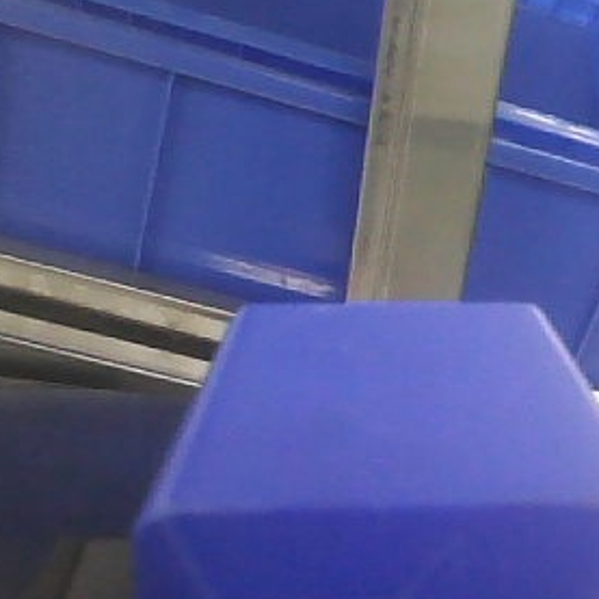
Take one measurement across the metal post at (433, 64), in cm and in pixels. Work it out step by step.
Actual span ≈ 6.2 cm
Endpoints: (378, 57), (501, 73)
Span in the image = √((501 − 378)² + (73 − 57)²) = 124 px
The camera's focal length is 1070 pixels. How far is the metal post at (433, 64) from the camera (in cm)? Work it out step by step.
Depth = focal length × actual span / span in the image = 1070 × 6.2 / 124 = 53.5 cm
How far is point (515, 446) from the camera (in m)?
0.081
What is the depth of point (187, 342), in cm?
66.6
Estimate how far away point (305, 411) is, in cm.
8.7
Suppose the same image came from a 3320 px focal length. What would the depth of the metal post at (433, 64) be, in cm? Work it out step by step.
Depth = focal length × actual span / span in the image = 3320 × 6.2 / 124 = 166.0 cm
